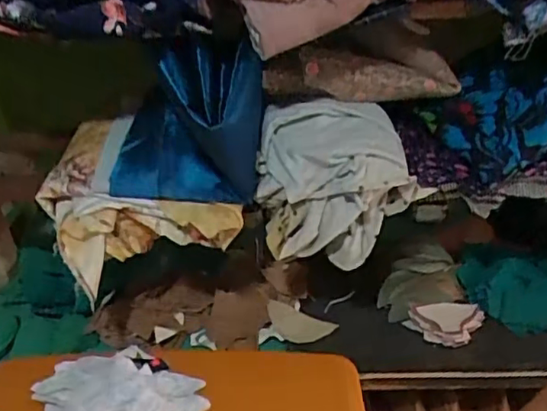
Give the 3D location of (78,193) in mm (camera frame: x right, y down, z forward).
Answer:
(-240, -15, 712)

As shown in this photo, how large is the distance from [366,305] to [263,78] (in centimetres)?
39.9

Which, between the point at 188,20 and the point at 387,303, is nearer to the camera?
the point at 188,20

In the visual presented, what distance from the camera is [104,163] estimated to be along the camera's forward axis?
0.730 metres

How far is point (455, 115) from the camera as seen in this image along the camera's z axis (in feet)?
2.468

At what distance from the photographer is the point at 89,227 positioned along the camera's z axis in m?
0.718

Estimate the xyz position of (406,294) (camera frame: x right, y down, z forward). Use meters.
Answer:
(0.207, 0.139, 0.904)

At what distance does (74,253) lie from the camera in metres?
0.727

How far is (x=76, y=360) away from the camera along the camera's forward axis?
29.53 inches

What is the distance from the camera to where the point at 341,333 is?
89.0 cm

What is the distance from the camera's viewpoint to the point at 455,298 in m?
0.906

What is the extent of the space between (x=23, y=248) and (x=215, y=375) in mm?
530

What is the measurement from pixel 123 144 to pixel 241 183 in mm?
160

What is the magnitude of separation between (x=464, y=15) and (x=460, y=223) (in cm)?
48.2

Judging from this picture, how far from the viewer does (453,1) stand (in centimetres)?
66.0

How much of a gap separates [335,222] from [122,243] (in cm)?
27.7

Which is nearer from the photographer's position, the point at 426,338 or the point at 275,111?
the point at 275,111

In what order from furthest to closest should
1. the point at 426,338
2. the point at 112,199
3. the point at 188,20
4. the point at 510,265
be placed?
the point at 510,265 > the point at 426,338 > the point at 112,199 > the point at 188,20

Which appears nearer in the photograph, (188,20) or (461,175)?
(188,20)

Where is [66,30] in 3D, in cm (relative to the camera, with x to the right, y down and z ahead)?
(-22.8, -19.3, 64.0)

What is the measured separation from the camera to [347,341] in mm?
889

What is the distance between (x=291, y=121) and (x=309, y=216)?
4.78 inches

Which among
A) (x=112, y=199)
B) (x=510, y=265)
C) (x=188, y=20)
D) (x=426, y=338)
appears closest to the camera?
(x=188, y=20)
